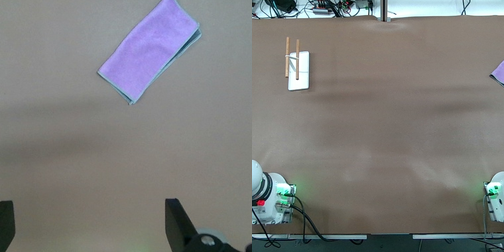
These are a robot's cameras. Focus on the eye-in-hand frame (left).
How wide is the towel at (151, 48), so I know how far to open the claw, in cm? roughly 12 centimeters
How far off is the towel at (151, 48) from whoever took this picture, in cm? roughly 60 centimeters
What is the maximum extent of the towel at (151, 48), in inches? roughly 9 inches
